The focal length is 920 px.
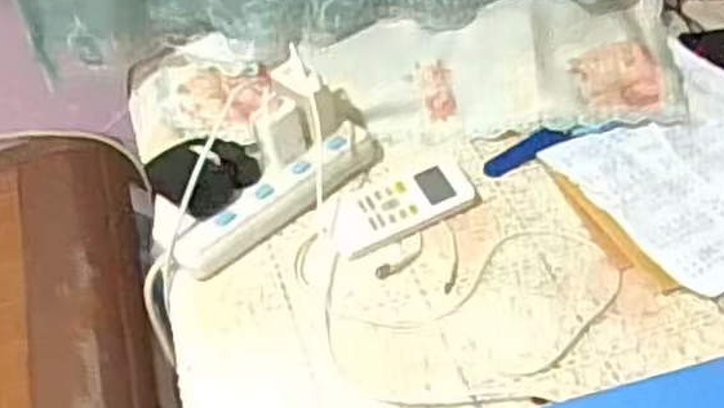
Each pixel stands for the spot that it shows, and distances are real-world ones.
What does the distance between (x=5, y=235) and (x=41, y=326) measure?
0.593 ft

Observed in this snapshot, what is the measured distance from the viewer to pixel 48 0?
0.880 metres

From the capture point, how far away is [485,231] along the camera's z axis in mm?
809

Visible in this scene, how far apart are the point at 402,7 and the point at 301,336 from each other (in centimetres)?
38.8

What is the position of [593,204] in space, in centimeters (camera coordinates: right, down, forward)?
(20.5, 0.1, 81.9)

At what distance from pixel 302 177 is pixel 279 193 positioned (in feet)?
0.083

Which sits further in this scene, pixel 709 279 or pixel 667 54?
pixel 667 54

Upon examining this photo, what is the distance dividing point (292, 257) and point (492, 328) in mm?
184

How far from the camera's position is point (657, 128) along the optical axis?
867 mm

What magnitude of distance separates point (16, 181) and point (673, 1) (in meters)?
0.931

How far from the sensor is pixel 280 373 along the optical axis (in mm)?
723

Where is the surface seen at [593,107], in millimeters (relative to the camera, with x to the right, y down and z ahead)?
(221, -92, 883)

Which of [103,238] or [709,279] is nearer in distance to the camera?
[709,279]

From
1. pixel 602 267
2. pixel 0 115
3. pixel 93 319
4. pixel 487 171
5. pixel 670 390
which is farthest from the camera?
pixel 0 115

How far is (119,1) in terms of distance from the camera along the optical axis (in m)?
0.892

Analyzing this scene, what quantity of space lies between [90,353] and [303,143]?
1.594ft

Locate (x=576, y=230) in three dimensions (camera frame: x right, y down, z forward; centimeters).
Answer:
(18.7, 2.3, 80.3)

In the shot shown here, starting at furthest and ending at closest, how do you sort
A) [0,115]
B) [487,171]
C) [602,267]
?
[0,115], [487,171], [602,267]

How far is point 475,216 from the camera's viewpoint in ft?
2.695

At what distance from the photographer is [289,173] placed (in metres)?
0.823

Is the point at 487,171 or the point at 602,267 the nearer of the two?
the point at 602,267

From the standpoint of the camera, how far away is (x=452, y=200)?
32.06 inches

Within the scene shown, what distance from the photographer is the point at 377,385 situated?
71.1 centimetres
